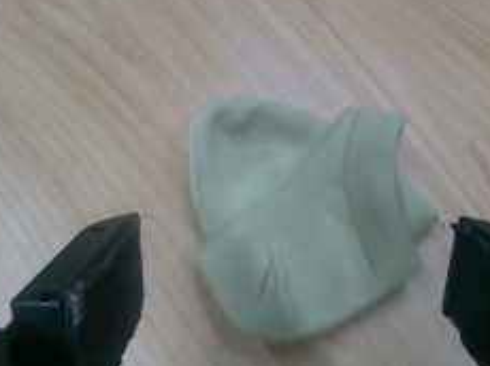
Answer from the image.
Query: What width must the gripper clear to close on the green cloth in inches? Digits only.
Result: 3.4
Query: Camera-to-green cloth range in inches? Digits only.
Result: 6.6
